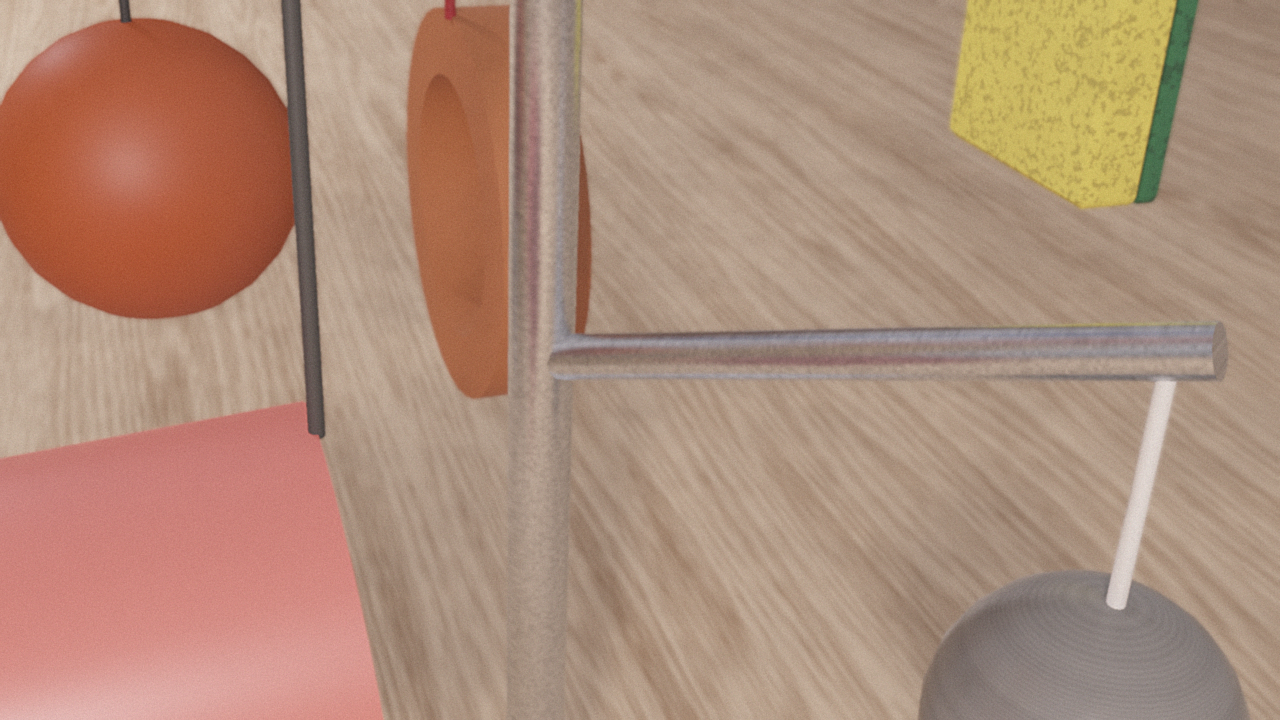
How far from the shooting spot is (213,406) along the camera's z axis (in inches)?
29.81

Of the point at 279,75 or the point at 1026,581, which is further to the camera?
the point at 279,75

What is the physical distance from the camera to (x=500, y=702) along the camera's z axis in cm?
55.4

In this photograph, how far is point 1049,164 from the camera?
38.9 cm

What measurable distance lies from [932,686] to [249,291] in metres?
0.671

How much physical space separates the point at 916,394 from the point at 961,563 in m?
0.167

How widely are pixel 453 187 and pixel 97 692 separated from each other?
10.92 inches

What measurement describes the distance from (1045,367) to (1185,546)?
0.447 meters

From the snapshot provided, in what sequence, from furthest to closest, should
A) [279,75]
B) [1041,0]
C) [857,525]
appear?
[279,75]
[857,525]
[1041,0]

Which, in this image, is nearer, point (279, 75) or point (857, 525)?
point (857, 525)

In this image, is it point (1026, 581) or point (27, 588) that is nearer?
point (27, 588)

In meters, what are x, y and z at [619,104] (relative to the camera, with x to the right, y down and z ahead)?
(-0.018, -0.227, 1.297)

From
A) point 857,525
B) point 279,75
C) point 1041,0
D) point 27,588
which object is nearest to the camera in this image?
point 27,588

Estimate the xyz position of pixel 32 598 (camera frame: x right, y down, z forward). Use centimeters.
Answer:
(-8.6, 3.4, 20.7)

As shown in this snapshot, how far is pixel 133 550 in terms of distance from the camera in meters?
0.214

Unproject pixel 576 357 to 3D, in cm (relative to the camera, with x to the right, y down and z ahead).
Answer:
(-1.5, -0.1, 33.8)

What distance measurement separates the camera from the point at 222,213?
305mm

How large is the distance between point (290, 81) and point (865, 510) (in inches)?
20.47

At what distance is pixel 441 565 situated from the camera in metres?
0.635

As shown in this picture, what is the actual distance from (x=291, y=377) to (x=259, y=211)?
49.1 centimetres

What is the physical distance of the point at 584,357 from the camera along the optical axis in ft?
1.105

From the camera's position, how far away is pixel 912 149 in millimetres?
1214

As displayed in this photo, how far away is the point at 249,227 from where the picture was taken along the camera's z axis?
1.023 ft
